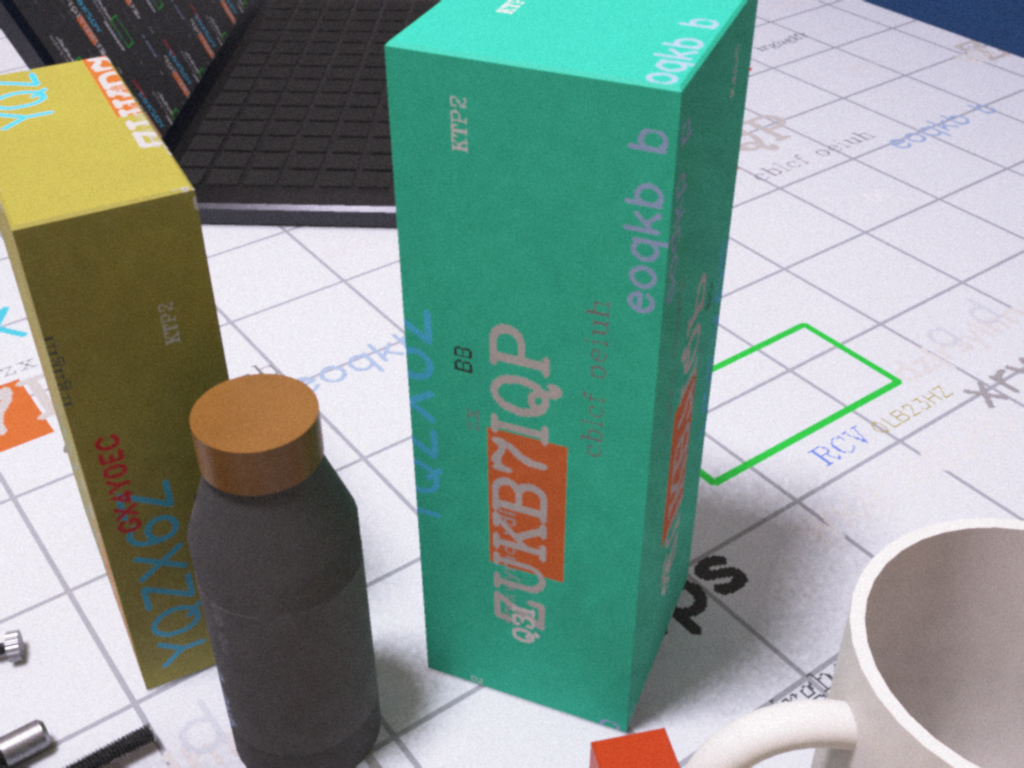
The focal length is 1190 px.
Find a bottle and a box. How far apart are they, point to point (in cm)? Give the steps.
Bottle: at (282, 578), depth ≈ 28.5 cm
Box: at (116, 332), depth ≈ 29.0 cm
Difference in the image plane ≈ 7.2 cm
Depth difference = 29.0 − 28.5 = 0.5 cm
Distance = √(difference in the image plane² + depth difference²) = √(7.2² + 0.5²) = 7.2 cm
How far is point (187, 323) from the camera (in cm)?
29.8
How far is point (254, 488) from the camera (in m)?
0.274
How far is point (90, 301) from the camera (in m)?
0.282
